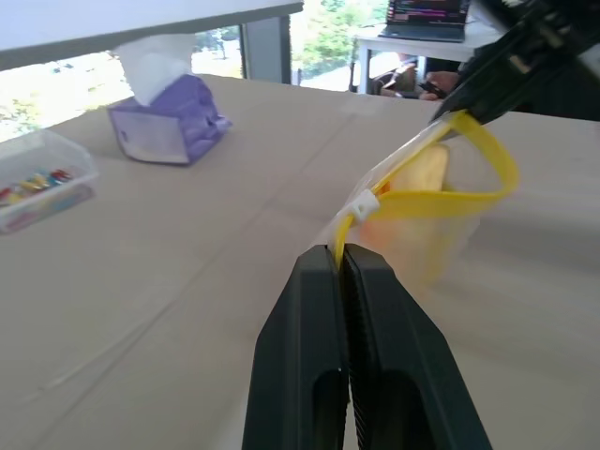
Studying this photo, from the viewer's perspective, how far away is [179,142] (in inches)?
14.97

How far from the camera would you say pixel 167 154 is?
15.51 inches

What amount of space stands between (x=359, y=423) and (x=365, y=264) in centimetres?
3.1

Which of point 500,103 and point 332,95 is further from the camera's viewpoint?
point 332,95

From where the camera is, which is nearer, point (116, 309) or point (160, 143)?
point (116, 309)

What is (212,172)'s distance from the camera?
1.289 ft

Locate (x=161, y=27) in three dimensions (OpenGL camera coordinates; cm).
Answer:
(-29.8, 42.6, -78.1)

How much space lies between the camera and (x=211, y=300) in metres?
0.25

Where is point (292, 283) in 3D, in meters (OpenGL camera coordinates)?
(-0.002, -0.012, -0.076)

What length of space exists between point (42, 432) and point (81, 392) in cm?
2.3

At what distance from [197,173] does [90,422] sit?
257mm

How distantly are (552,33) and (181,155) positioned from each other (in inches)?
12.89

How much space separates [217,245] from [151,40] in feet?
0.80

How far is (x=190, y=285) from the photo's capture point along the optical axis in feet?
0.85

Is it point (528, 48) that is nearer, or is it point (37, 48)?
point (528, 48)

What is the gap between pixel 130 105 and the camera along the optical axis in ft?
1.24

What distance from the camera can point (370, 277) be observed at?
75 millimetres

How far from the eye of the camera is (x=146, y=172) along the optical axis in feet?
1.28

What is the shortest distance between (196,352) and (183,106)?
261 mm

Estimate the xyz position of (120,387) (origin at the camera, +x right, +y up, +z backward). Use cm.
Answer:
(-9.8, -8.7, -19.9)

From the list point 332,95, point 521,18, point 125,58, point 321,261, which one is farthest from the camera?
point 332,95

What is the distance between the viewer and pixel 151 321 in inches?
9.23

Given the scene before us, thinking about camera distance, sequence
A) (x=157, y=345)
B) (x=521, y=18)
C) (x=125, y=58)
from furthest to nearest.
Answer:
(x=125, y=58)
(x=157, y=345)
(x=521, y=18)
